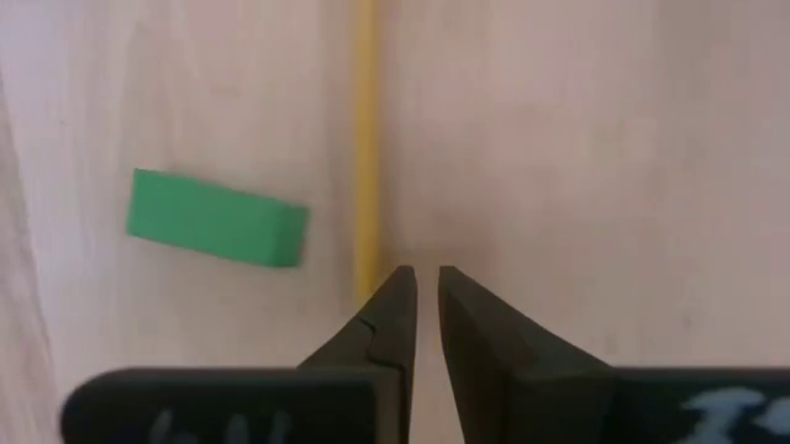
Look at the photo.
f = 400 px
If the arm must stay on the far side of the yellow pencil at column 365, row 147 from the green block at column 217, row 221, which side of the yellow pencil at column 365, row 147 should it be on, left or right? Right.
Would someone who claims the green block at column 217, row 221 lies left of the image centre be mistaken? No.
